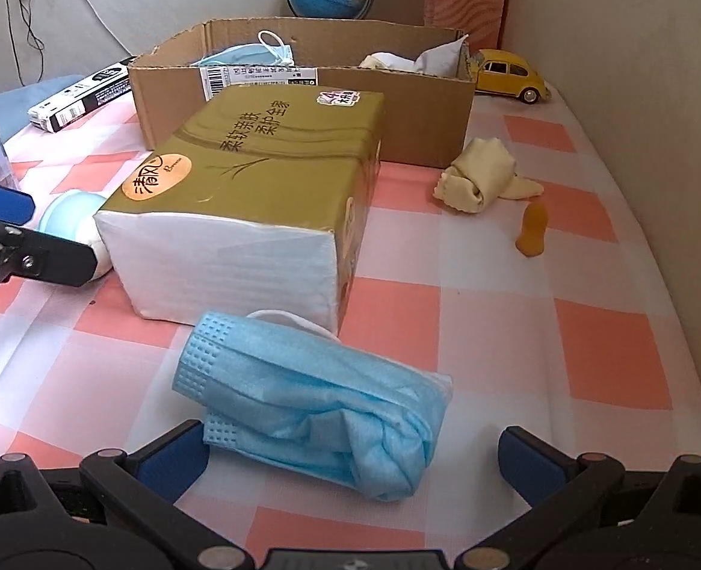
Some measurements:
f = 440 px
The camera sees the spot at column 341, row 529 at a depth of 126 millimetres.
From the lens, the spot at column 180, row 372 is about 128 millimetres away.
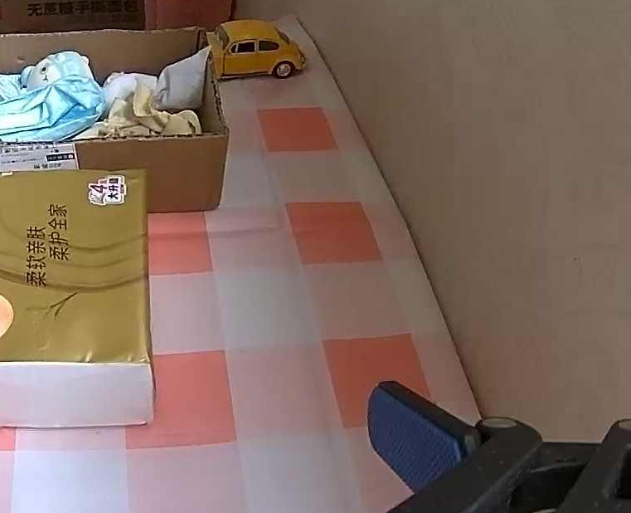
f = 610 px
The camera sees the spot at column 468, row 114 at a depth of 352 millimetres.
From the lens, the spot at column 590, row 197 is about 259 millimetres away.
